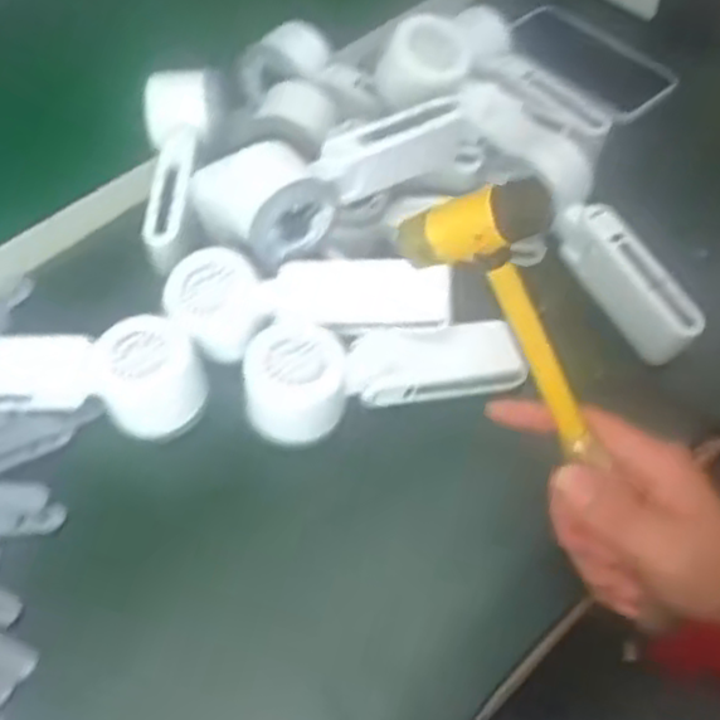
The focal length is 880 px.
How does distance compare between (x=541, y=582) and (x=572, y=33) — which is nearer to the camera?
(x=541, y=582)

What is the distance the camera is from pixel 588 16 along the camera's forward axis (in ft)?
2.531

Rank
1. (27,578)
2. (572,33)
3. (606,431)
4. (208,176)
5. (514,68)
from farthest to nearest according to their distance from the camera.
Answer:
(572,33) → (514,68) → (208,176) → (27,578) → (606,431)

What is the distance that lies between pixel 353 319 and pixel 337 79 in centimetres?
22.9

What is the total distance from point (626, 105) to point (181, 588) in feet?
1.685

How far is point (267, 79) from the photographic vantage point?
26.35 inches

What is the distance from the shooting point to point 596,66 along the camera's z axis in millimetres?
732

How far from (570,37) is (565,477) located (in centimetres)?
47.9

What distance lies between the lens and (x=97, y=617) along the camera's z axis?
18.43 inches

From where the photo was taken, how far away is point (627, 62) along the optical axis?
73.4 cm

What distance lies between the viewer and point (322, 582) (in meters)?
0.502

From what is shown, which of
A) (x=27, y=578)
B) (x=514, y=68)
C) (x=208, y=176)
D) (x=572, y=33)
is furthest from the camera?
(x=572, y=33)

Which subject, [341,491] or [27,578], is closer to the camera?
[27,578]

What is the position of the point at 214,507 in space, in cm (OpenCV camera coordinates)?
(-8.4, 8.6, 51.1)

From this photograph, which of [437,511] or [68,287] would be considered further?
[68,287]

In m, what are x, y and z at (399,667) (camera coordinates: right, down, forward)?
(0.022, 0.168, 0.481)

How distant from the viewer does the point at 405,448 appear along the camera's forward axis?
0.523m

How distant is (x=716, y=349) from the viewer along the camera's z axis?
0.563 m

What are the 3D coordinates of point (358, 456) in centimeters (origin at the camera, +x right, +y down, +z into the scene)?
(-0.1, 5.7, 52.3)

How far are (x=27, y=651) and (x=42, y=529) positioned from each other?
0.066 meters

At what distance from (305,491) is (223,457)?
0.053 metres

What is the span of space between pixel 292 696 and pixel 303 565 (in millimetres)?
71

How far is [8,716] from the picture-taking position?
1.413 ft
